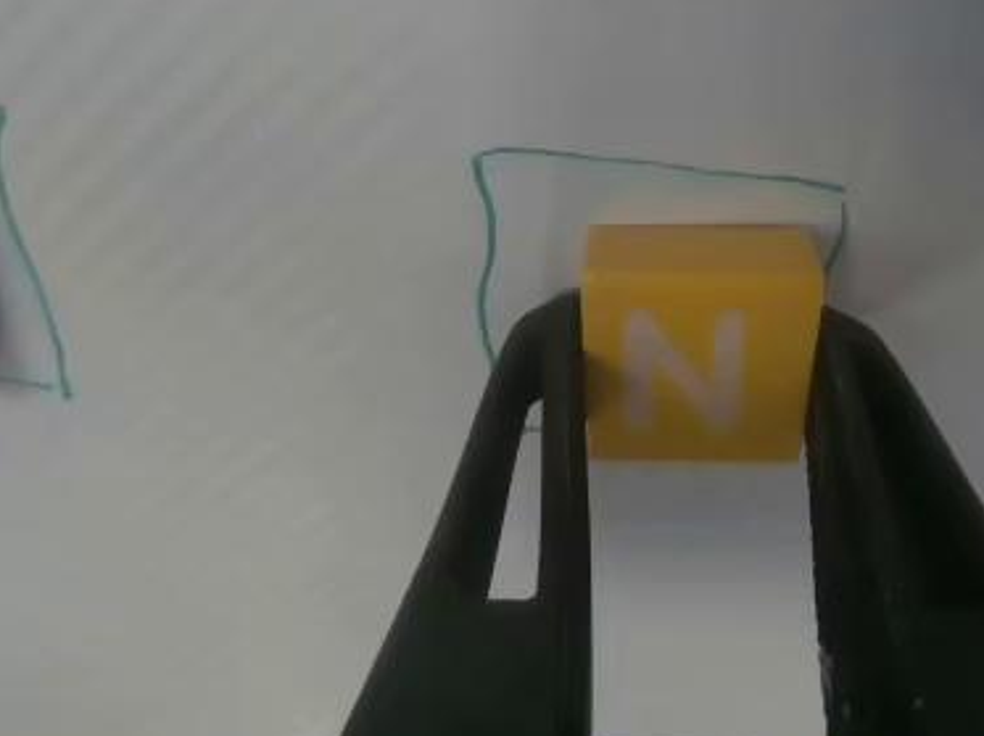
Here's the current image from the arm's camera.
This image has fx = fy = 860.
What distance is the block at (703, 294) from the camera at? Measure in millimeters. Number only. 106
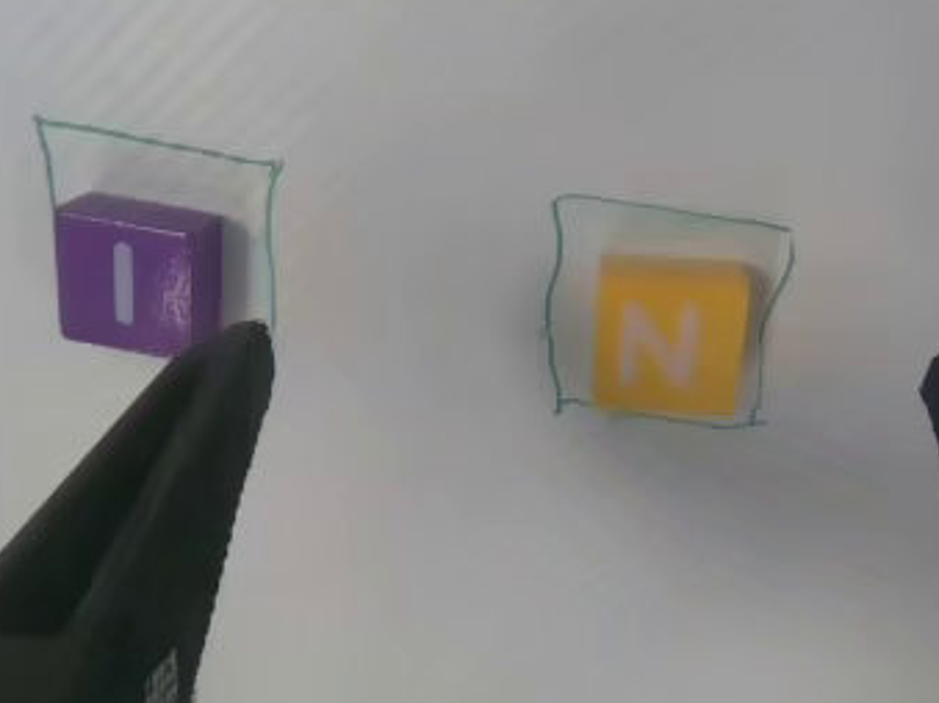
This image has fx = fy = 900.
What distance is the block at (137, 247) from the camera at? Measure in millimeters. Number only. 182
